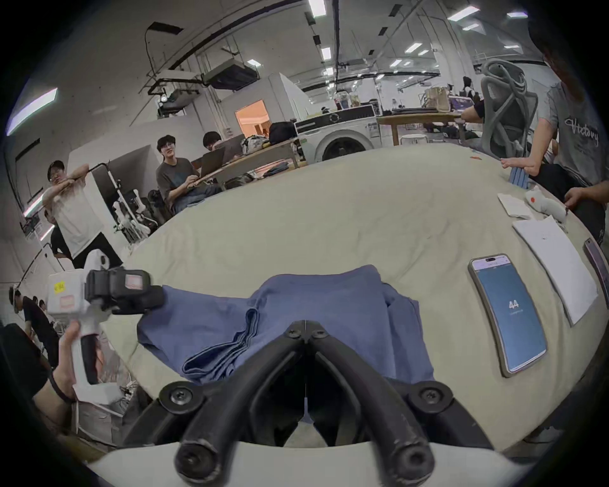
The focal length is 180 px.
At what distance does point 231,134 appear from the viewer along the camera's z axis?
5.275 m

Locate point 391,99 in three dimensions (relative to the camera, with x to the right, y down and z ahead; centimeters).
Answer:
(351.6, -581.1, 516.6)

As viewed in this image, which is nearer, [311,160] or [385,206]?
[385,206]

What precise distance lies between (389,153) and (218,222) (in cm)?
82.4

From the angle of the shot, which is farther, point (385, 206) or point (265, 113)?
point (265, 113)

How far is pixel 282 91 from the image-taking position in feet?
14.580

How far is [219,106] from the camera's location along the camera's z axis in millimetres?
4630

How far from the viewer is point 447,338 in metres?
0.121

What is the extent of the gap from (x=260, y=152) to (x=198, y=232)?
2.733ft

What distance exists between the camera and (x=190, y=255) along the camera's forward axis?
0.465 m

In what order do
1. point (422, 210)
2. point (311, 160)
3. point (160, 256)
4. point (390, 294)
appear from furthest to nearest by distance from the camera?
point (311, 160) > point (160, 256) > point (422, 210) > point (390, 294)

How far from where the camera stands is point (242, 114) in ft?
16.299

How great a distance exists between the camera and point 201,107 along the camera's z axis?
422.3 centimetres

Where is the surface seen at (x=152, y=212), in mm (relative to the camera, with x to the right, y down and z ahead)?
(-4064, -845, 3650)

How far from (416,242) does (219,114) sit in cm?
700.9

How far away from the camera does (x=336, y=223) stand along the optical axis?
351 mm

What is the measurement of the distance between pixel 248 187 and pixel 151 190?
4.772 meters

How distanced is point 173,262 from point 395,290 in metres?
0.585

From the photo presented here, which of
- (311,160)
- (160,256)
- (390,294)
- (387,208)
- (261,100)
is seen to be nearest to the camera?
(390,294)

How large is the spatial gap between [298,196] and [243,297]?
390 millimetres

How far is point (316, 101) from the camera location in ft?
20.312

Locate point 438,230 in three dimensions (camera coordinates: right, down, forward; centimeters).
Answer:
(21.4, -2.2, 23.8)

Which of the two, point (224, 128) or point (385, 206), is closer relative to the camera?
point (385, 206)
